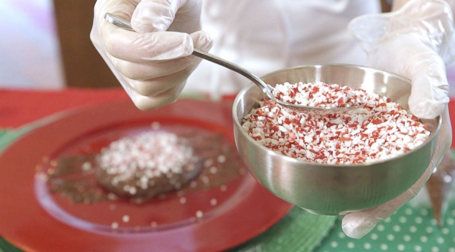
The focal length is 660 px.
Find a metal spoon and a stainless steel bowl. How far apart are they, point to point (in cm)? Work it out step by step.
Metal spoon: at (241, 71), depth: about 46.8 cm
Stainless steel bowl: at (333, 177), depth: about 38.9 cm
Offset across the image: about 8.6 cm
Depth offset = 46.8 - 38.9 = 7.9 cm
Total distance = sqrt(offset across the image^2 + depth offset^2) = sqrt(8.6^2 + 7.9^2) = 11.7 cm
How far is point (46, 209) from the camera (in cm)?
57.7
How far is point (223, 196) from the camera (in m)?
0.601
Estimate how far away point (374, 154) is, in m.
0.416
